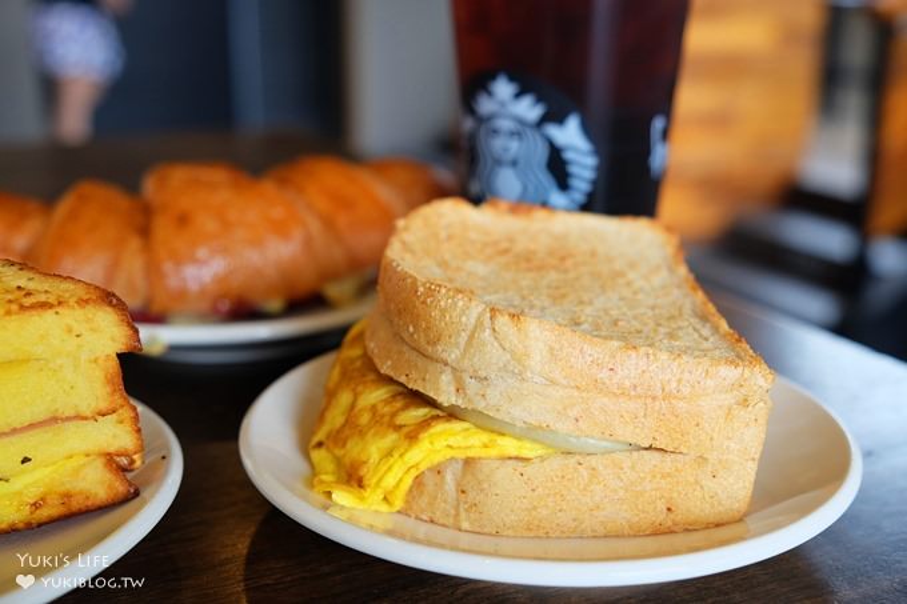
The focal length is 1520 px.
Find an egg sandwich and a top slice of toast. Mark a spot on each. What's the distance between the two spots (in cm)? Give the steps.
Egg sandwich: pixel (542, 383), depth ~ 41.8 cm
Top slice of toast: pixel (560, 300), depth ~ 46.9 cm
Gap in the image plane ~ 2.4 cm
Depth gap = 46.9 - 41.8 = 5.1 cm
Total distance = sqrt(gap in the image plane**2 + depth gap**2) = sqrt(2.4**2 + 5.1**2) = 5.6 cm
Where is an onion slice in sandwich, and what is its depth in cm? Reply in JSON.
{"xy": [536, 432], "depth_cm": 42.1}
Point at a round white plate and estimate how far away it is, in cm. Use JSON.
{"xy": [767, 530], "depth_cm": 40.5}
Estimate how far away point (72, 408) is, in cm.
40.4
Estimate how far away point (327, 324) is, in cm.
60.1
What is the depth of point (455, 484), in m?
0.42
